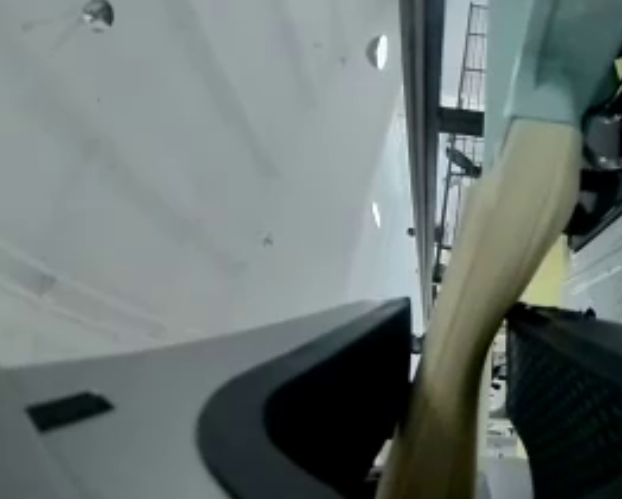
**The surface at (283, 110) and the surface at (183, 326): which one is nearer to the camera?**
surface at (183, 326)

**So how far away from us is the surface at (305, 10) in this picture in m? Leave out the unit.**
4.58

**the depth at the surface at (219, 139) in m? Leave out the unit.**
4.22

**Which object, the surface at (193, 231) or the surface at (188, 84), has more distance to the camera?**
surface at (193, 231)

